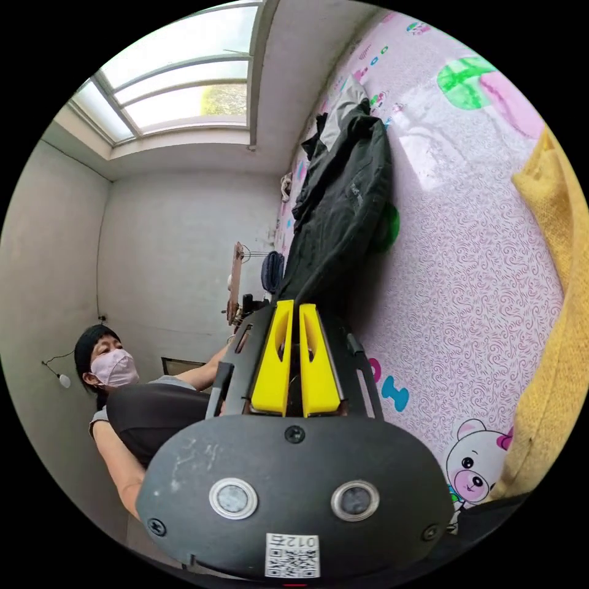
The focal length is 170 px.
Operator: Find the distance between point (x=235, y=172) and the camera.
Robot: Around 209 cm.
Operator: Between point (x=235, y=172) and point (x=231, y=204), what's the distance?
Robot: Around 52 cm.
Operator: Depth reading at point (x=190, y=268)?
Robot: Around 227 cm.
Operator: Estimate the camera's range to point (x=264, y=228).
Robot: Around 245 cm.
